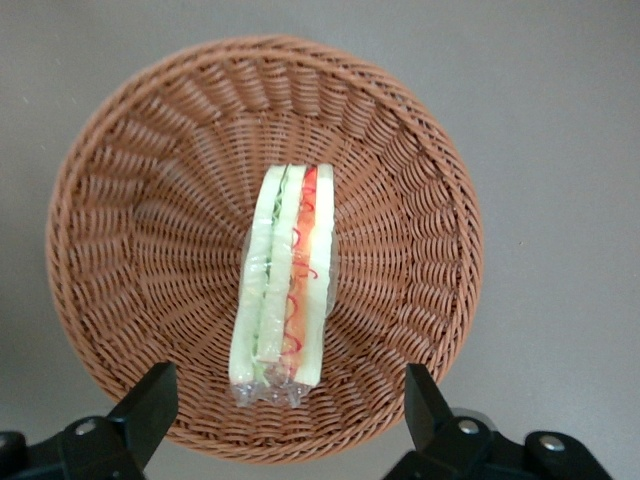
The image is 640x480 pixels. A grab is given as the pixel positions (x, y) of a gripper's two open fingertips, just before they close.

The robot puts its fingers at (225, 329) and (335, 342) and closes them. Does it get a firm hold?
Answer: Yes

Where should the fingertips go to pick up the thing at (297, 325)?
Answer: [[224, 271], [352, 273]]

